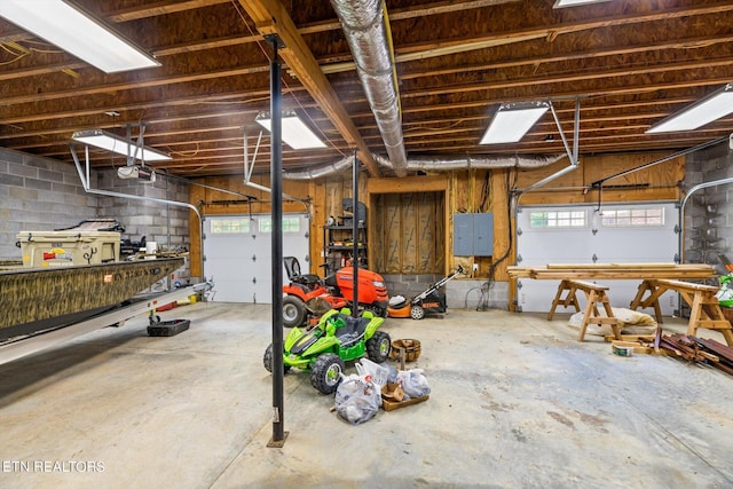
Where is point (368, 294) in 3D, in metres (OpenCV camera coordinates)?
(0.03, 0.75, 4.49)

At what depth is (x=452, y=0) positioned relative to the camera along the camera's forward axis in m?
1.95

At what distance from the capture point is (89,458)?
1710 millimetres

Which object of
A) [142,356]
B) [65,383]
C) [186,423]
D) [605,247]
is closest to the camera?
[186,423]

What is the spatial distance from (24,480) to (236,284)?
5.07 meters

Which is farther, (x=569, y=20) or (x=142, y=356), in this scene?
(x=142, y=356)

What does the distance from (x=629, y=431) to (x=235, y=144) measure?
17.9 feet

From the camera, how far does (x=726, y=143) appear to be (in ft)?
14.6

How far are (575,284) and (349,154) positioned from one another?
402 centimetres

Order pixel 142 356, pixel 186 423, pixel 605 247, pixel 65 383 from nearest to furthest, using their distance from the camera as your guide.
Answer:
pixel 186 423 < pixel 65 383 < pixel 142 356 < pixel 605 247

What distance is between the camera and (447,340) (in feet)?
12.3

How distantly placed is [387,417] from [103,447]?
5.68 feet

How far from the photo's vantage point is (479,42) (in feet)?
7.41

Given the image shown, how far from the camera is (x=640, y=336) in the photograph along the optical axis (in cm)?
358

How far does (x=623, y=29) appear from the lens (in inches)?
94.7

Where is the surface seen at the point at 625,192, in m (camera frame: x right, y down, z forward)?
(4.42, -0.88, 5.17)

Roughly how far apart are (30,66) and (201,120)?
158 cm

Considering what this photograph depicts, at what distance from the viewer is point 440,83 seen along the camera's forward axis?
9.84 ft

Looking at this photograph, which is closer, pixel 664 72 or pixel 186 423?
pixel 186 423

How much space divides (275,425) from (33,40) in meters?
3.46

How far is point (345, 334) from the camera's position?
113 inches

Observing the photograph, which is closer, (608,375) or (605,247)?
(608,375)

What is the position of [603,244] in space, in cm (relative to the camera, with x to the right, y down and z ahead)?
(409, 0, 525)
